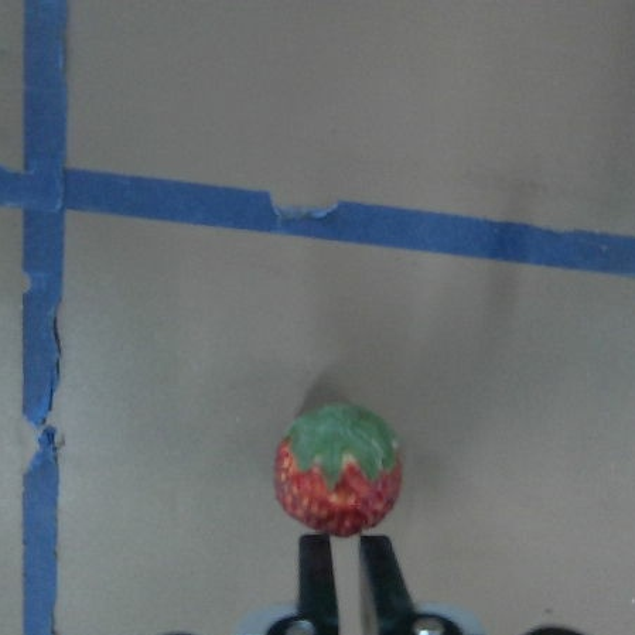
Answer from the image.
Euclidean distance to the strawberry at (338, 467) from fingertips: 2.9 cm
